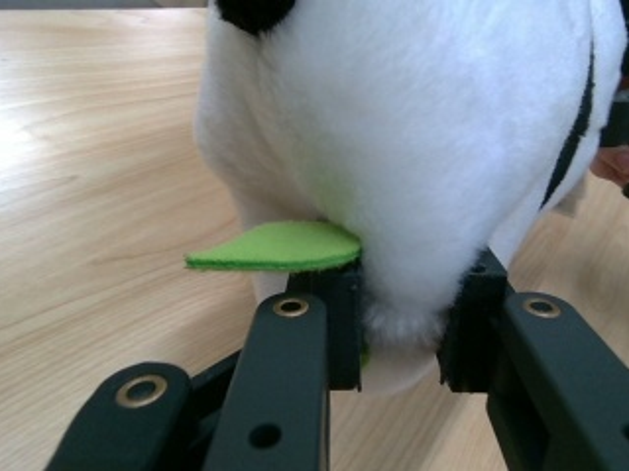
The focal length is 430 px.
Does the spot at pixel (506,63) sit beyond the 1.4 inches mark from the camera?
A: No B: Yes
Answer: B
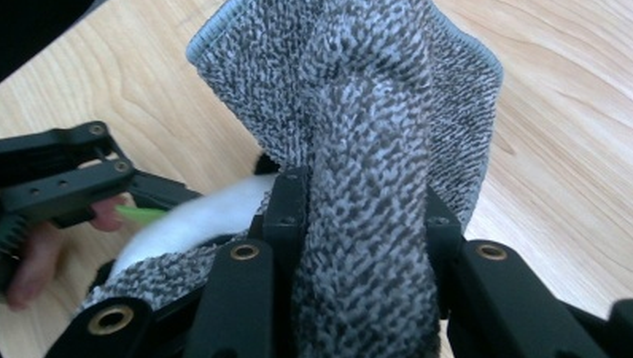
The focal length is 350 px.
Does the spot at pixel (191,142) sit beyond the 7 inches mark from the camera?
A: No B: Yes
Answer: B
